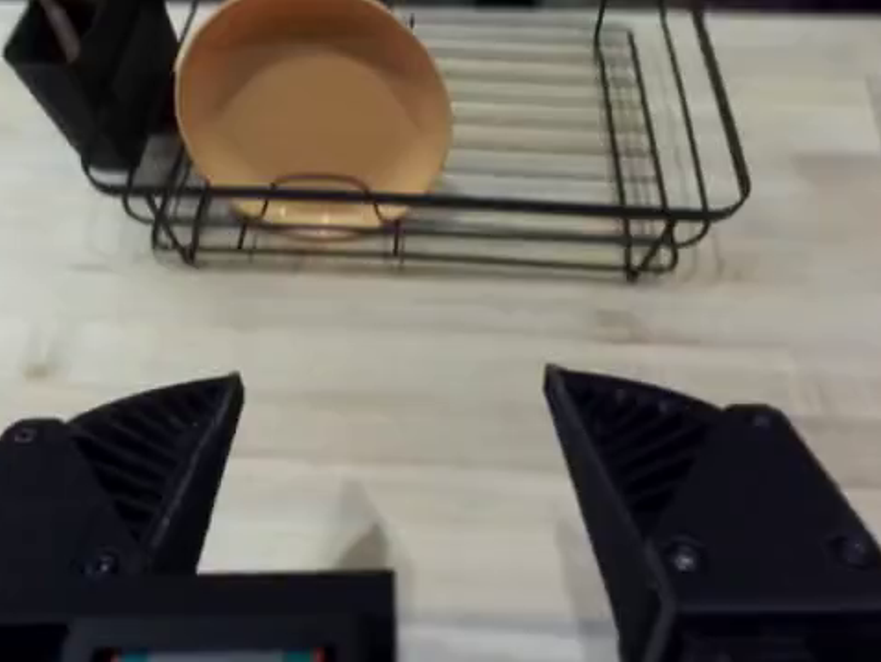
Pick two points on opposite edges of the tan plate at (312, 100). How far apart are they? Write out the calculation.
True size ≈ 17.1 cm
Opposite edges: (177, 95), (446, 95)
Size in pixels = 446 - 177 = 269 px
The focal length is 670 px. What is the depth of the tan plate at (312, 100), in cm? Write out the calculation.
Distance = focal length · true size / size in pixels = 670 · 17.1 / 269 = 42.6 cm
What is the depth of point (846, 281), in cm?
47.6
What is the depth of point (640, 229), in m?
0.502
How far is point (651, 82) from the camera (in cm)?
57.9
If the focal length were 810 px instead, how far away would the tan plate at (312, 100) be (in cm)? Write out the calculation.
Distance = focal length · true size / size in pixels = 810 · 17.1 / 269 = 51.5 cm
